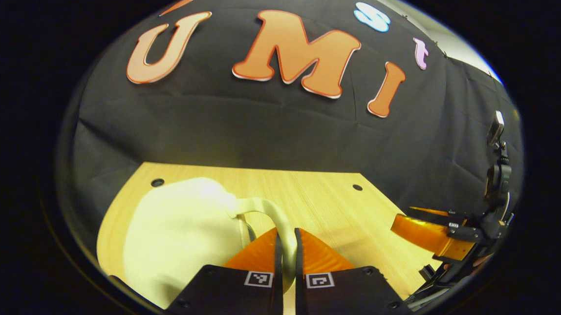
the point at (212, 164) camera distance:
59.0cm
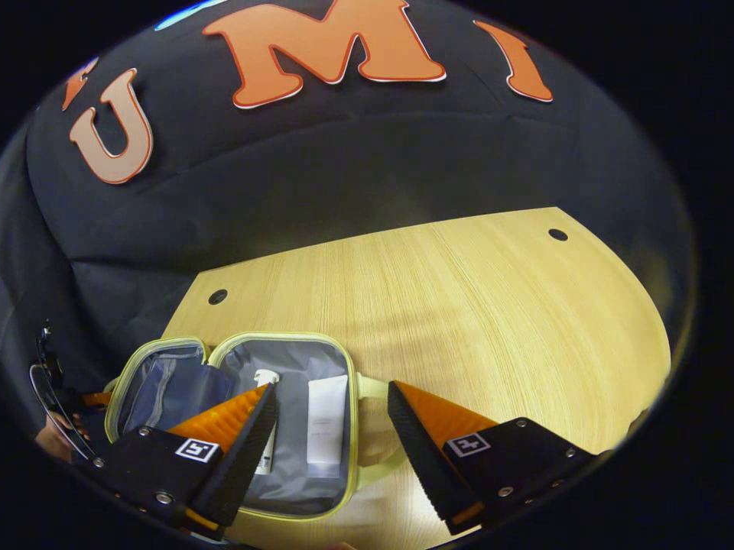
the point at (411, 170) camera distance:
43.2cm
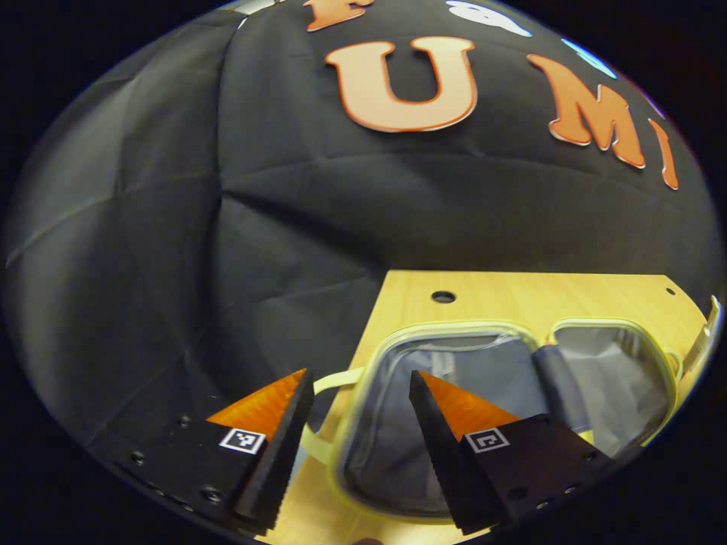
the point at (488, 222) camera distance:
53.7cm
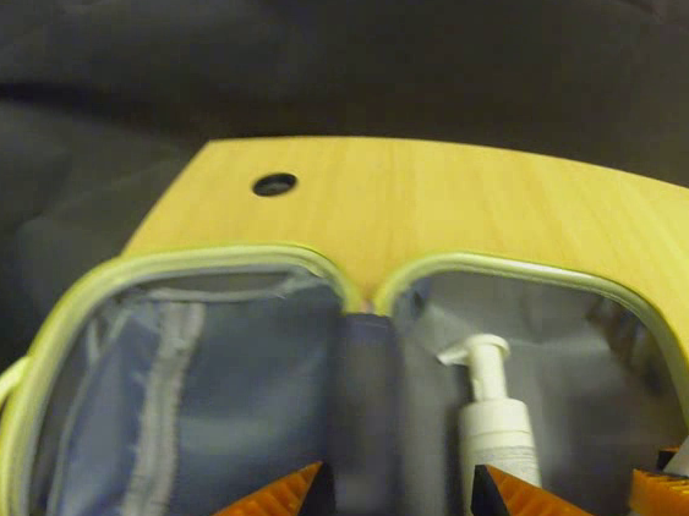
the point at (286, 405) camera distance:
22.6cm
